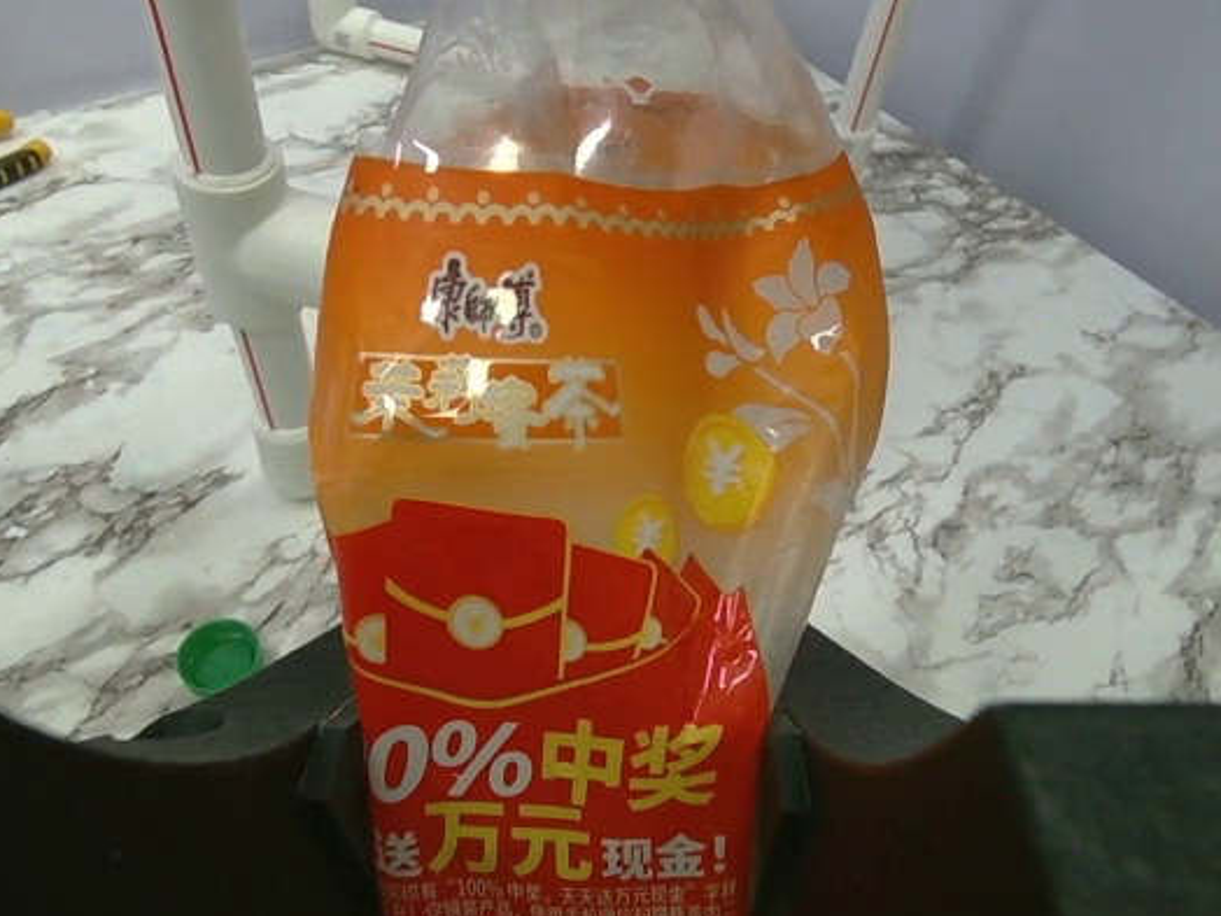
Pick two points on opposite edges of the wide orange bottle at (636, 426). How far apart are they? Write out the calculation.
Real size: about 5.2 cm
Edge pixels: (313, 426), (877, 426)
Size in pixels = 877 - 313 = 564 px
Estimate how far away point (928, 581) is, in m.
0.434
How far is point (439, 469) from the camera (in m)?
0.071
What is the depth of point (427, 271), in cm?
7.3
